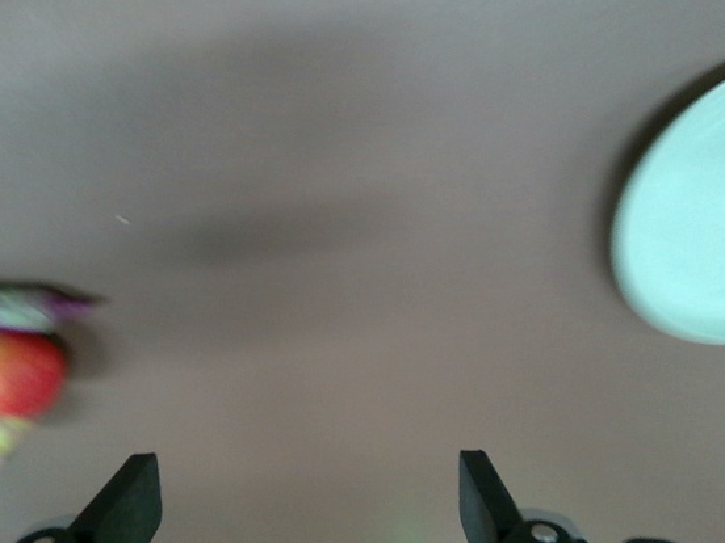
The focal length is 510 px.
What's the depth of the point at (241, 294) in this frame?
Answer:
43.4 cm
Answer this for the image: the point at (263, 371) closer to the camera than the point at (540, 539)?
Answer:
no
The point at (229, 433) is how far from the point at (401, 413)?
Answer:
17.8 cm
